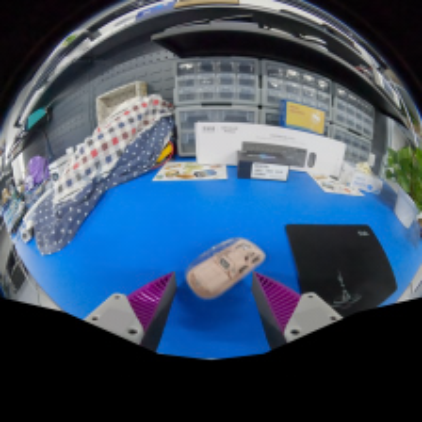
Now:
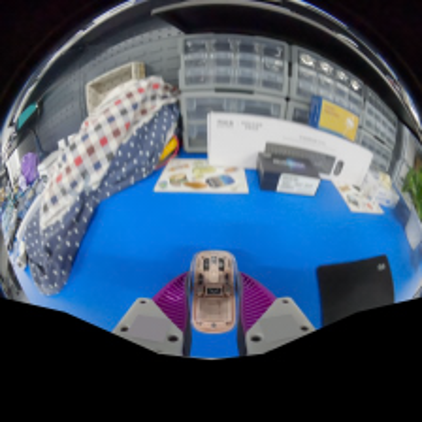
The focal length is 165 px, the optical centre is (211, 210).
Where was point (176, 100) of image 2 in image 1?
[171, 114]
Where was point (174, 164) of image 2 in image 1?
[169, 165]
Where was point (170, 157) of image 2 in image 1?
[166, 160]
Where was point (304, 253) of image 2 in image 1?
[271, 215]
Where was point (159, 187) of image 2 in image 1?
[156, 178]
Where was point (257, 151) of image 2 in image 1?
[235, 150]
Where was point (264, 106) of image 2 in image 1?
[241, 114]
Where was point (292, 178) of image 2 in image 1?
[263, 165]
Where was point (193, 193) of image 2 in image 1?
[182, 181]
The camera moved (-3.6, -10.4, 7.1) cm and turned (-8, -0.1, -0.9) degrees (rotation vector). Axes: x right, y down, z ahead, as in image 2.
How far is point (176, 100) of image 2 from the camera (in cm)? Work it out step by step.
In image 1: (171, 114)
Lens distortion: too large to triangulate
Estimated depth ≈ 38.6 cm
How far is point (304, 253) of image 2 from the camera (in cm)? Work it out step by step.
In image 1: (271, 215)
Lens distortion: too large to triangulate
Estimated depth ≈ 23.8 cm
